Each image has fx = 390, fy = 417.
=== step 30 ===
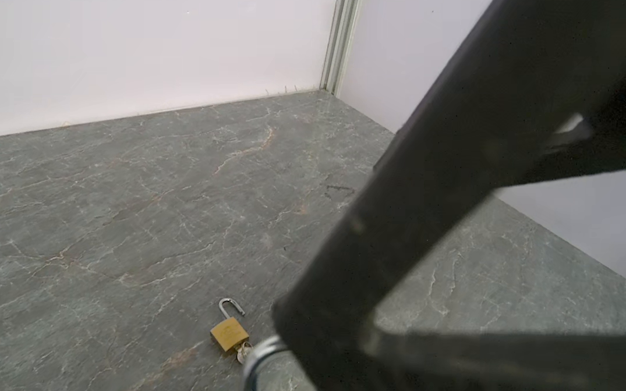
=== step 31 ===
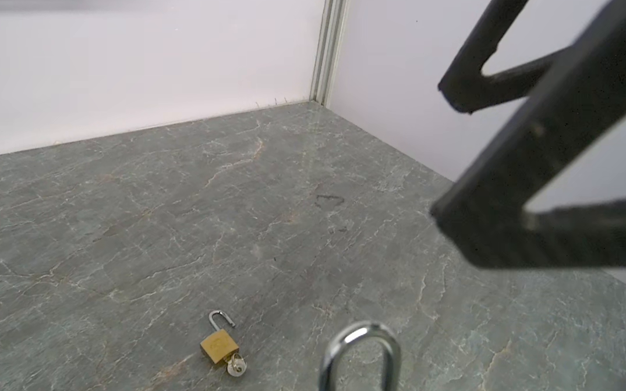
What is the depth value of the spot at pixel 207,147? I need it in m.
It's 0.622 meters away.
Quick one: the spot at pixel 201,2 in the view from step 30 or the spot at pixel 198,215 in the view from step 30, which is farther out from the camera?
The spot at pixel 201,2 in the view from step 30 lies farther out.
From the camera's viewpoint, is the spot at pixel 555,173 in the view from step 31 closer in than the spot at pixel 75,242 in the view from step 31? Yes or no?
Yes.
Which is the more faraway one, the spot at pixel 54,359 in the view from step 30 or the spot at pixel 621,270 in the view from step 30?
The spot at pixel 621,270 in the view from step 30.
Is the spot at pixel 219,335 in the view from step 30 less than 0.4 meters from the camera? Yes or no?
Yes.
